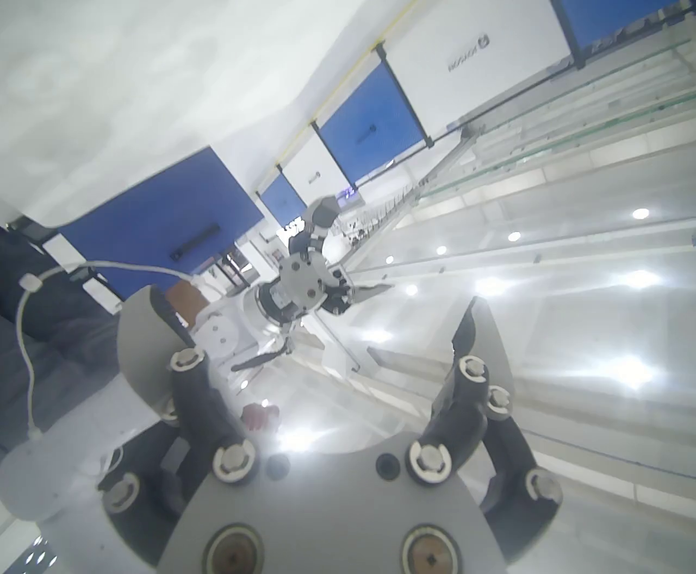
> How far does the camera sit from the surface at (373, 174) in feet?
11.8 feet.
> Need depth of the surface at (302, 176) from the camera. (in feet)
14.3 feet.
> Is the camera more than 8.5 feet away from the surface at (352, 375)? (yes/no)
Yes.
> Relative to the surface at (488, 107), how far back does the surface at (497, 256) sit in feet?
6.2 feet.
